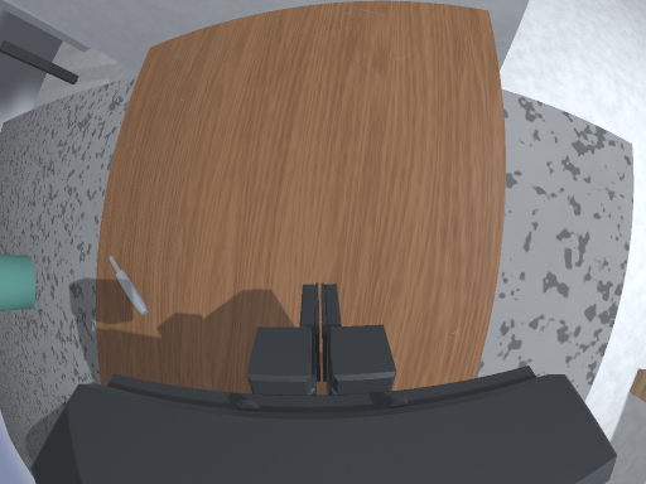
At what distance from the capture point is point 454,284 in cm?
12.0

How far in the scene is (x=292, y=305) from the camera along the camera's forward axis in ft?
0.46

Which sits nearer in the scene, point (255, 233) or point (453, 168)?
point (453, 168)

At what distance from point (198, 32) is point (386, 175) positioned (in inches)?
7.56

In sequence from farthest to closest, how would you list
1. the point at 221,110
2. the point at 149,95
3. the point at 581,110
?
the point at 581,110
the point at 149,95
the point at 221,110

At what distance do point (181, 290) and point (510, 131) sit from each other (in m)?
0.20

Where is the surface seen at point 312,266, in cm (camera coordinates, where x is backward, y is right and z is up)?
(-13.8, -0.5, -1.2)

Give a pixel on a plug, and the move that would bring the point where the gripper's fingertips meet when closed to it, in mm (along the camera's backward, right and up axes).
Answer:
[129, 288], offset (-53, -131, -6)

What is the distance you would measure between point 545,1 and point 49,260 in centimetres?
194.6

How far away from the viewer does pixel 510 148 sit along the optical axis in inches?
4.54

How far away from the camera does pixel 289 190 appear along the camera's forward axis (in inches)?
5.64

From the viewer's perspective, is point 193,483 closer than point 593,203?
Yes

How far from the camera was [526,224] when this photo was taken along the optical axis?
112 mm

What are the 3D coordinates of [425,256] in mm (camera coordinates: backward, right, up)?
(-125, 46, -7)

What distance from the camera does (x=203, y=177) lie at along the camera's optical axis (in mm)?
159

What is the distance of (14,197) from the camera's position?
0.932 feet

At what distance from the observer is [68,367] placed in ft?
0.68

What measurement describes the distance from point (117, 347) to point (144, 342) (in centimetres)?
3.9
